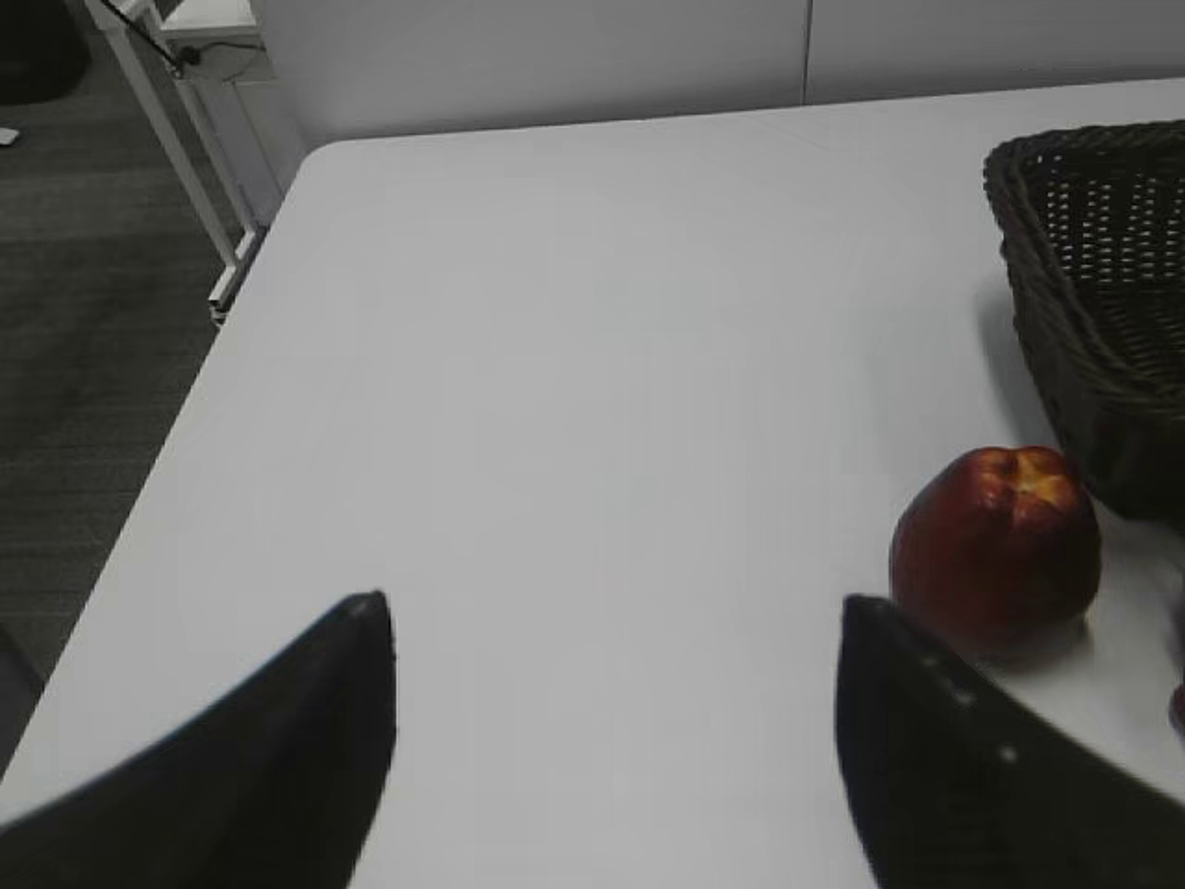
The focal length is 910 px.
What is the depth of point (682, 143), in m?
0.66
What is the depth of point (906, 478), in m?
0.44
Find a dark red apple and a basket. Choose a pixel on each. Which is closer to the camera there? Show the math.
Dark red apple: at (997, 545), depth ≈ 33.7 cm
Basket: at (1087, 202), depth ≈ 46.4 cm
Depths: 33.7 < 46.4
Answer: dark red apple
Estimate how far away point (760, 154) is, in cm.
64.4
